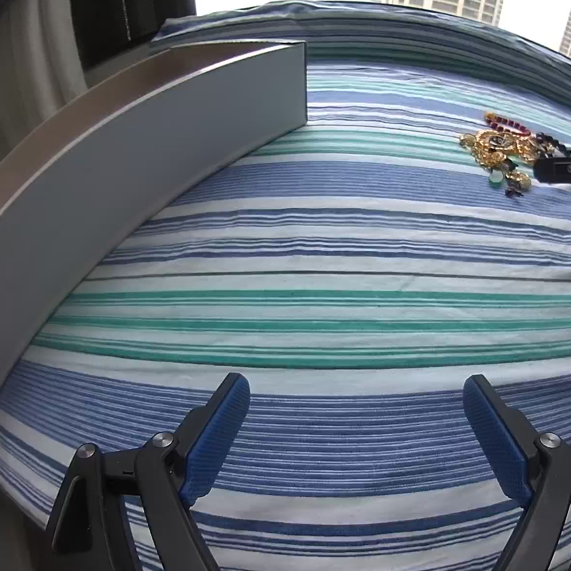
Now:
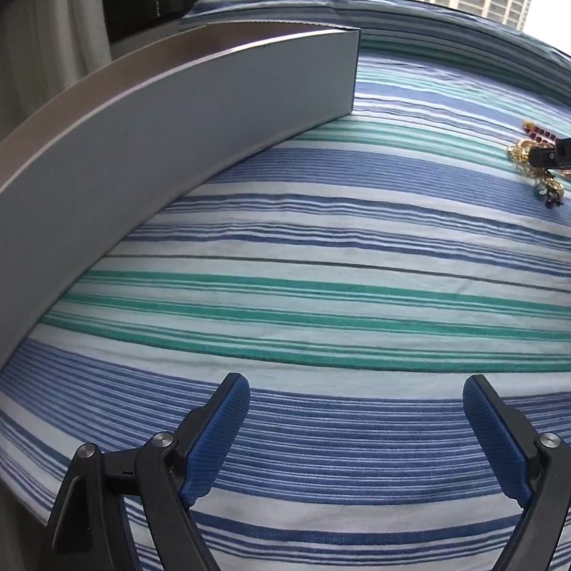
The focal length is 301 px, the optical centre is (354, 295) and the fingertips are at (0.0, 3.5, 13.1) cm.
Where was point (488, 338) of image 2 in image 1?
[432, 332]
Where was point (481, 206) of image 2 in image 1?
[431, 201]
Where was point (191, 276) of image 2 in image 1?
[156, 294]
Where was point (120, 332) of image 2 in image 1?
[98, 347]
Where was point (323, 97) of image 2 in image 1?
[276, 112]
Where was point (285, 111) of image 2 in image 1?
[243, 129]
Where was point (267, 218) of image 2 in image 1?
[222, 234]
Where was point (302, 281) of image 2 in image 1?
[251, 290]
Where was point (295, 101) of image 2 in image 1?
[251, 118]
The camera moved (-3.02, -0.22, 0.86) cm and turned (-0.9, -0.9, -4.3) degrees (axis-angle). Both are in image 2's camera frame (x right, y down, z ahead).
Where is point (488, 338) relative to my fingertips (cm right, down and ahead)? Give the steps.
Match in image 1: (432, 332)
Lens distortion: too large to triangulate
Depth ~ 15.5 cm
Right of the camera ~ 7.4 cm
Down from the camera ~ 2.4 cm
Offset = (right, down, depth) - fingertips = (7.4, 2.4, 15.5) - (0.0, 3.5, 13.1) = (7.4, -1.1, 2.4) cm
Would the fingertips close on that exact spot? no
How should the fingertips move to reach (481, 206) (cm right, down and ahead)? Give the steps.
Match in image 1: (431, 201)
Lens distortion: too large to triangulate
Depth ~ 21.4 cm
Right of the camera ~ 9.9 cm
Down from the camera ~ -7.0 cm
Offset = (right, down, depth) - fingertips = (9.9, -7.0, 21.4) - (0.0, 3.5, 13.1) = (9.9, -10.5, 8.3) cm
Would the fingertips close on that exact spot? no
